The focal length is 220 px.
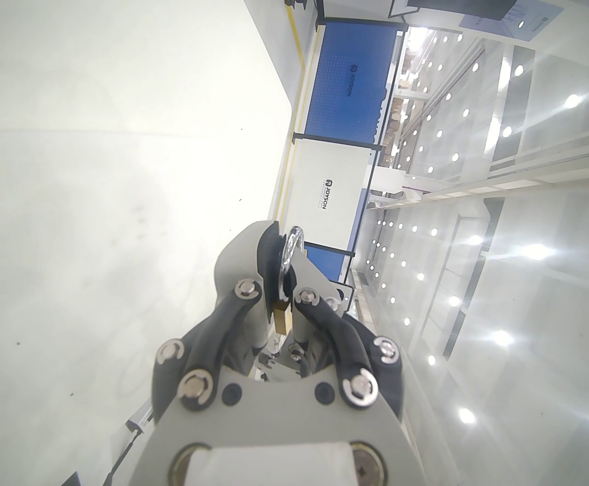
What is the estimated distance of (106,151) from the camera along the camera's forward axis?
173 millimetres

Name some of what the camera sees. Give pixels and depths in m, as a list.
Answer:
- silvery shackle (290,245): 0.120 m

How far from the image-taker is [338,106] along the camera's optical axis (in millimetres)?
2758

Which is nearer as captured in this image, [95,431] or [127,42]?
[127,42]

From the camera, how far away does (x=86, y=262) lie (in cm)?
18.0

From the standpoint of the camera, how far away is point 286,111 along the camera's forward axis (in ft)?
1.878

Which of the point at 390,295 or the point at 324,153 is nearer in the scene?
the point at 324,153

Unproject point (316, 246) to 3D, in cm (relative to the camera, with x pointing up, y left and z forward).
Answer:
(-5.2, -43.9, 314.9)

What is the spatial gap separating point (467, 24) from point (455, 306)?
4.610 m

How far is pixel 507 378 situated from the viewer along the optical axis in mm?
3173

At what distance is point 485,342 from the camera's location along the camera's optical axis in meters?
3.669

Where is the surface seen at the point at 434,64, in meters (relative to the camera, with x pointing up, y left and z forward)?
(4.298, -3.585, 4.953)

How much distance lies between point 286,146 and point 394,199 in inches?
171.12

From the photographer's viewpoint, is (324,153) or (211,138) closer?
(211,138)

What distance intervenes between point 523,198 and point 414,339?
3.684 m

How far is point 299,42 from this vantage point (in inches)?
91.16

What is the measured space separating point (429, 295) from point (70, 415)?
20.393 feet

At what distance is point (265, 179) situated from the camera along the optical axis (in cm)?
55.6
